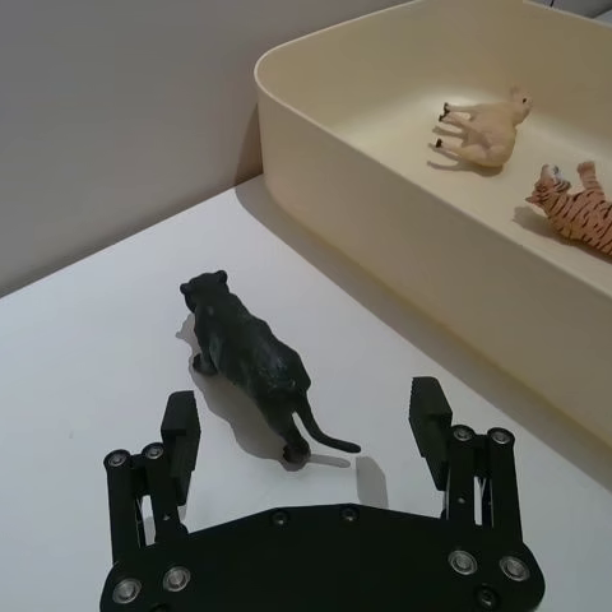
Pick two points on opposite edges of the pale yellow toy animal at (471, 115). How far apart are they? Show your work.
Physical size ≈ 5.5 cm
Edge pixels: (444, 105), (515, 133)
Size in the image = sqrt((515 - 444)^2 + (133 - 105)^2) = 76 px
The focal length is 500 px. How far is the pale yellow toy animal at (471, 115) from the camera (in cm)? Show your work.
Depth = focal length * physical size / size in the image = 500 * 5.5 / 76 = 36.2 cm
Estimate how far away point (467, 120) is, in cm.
36.0
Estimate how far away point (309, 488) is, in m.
0.205
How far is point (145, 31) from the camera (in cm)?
22.8
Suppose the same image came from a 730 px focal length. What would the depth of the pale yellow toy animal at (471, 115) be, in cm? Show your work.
Depth = focal length * physical size / size in the image = 730 * 5.5 / 76 = 52.8 cm
